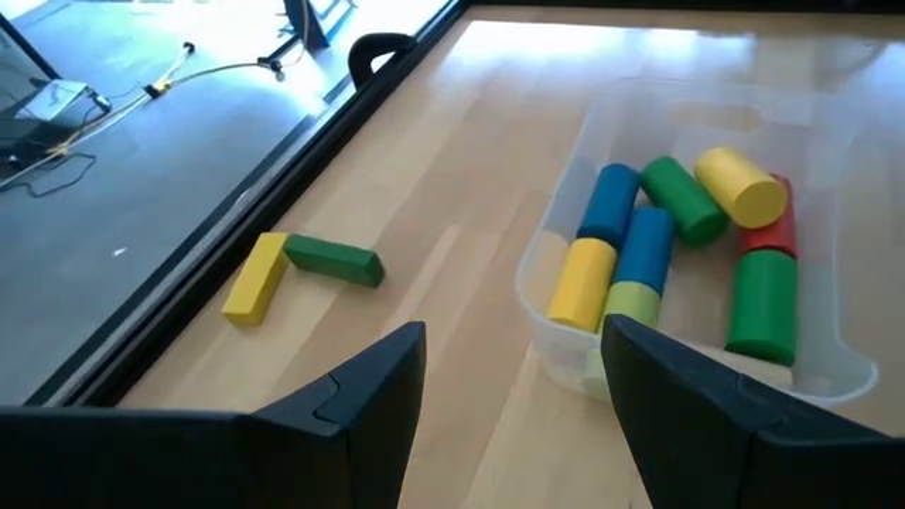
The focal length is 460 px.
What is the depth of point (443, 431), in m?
0.26
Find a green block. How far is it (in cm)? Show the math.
Position in the image: (334, 260)
Endpoints: (330, 276), (338, 243)
Apparent size = √((338 - 330)² + (276 - 243)²) = 34 px
Real size ≈ 2.6 cm
Distance = focal length · real size / apparent size = 460 · 2.6 / 34 = 35.2 cm
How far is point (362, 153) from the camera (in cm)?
43.7
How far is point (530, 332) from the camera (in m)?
0.29
